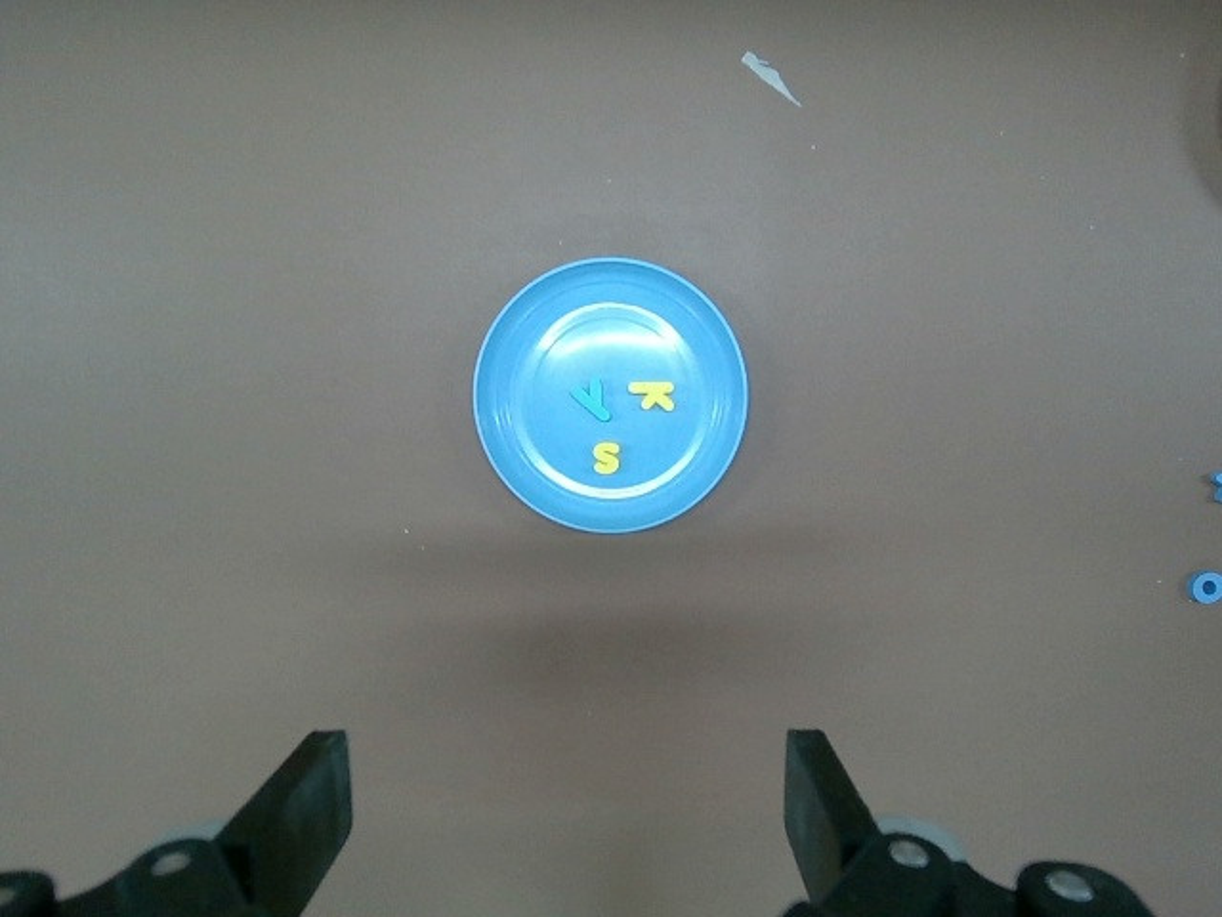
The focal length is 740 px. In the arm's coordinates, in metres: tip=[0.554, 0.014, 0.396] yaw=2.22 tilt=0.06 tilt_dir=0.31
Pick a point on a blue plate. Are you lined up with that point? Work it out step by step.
Blue plate: pixel (608, 367)
Where the gripper would land: (613, 474)
Gap right in the picture ≈ -0.003 m
Gap up in the picture ≈ 0.080 m
Picture right, in the arm's axes = (cos(yaw), sin(yaw)) = (cos(2.22), sin(2.22)) = (-0.605, 0.797)
Picture up, in the arm's axes = (-sin(yaw), cos(yaw)) = (-0.797, -0.605)
Move = gap right × picture right + gap up × picture up = -0.003 × (-0.605, 0.797) + 0.080 × (-0.797, -0.605) = (-0.062, -0.051) m
Goal = tip + move = (0.554, 0.014) + (-0.062, -0.051) = (0.492, -0.037) m
Length of the move = √((-0.062)² + (-0.051)²) = 0.080 m
Lined up (within 0.02 m)? 0.080 ≥ 0.02, so no
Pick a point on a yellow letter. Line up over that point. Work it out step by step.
Yellow letter: pixel (608, 449)
Where the gripper would land: (613, 474)
Gap right in the picture ≈ -0.004 m
Gap up in the picture ≈ 0.019 m
Picture right, in the arm's axes = (cos(yaw), sin(yaw)) = (cos(2.22), sin(2.22)) = (-0.605, 0.797)
Picture up, in the arm's axes = (-sin(yaw), cos(yaw)) = (-0.797, -0.605)
Move = gap right × picture right + gap up × picture up = -0.004 × (-0.605, 0.797) + 0.019 × (-0.797, -0.605) = (-0.013, -0.015) m
Goal = tip + move = (0.554, 0.014) + (-0.013, -0.015) = (0.541, -0.001) m
Length of the move = √((-0.013)² + (-0.015)²) = 0.01985 m
Lined up before the move (within 0.02 m)? 0.01985 < 0.02, so yes
